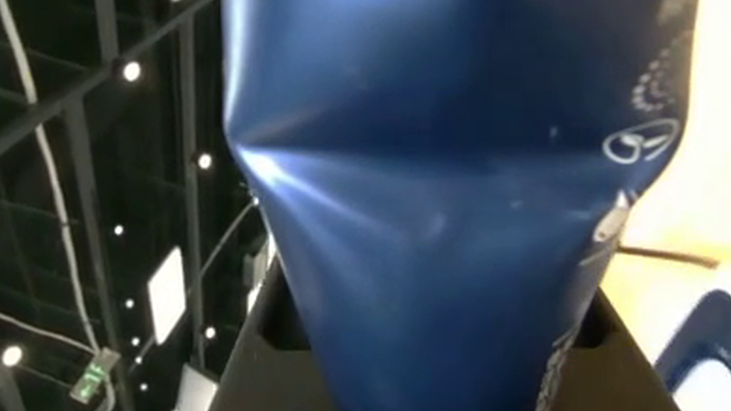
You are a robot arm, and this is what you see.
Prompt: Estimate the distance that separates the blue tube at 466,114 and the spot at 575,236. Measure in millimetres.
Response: The distance is about 15 mm.

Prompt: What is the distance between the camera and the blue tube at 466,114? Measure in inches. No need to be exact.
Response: Depth: 2 in.

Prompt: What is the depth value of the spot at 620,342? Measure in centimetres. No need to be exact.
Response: Close to 8 cm.

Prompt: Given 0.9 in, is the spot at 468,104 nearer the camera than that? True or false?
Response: false

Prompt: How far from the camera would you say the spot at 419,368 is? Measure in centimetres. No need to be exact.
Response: About 6 cm.

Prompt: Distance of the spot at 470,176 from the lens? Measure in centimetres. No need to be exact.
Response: The camera is 5 cm from the spot at 470,176.

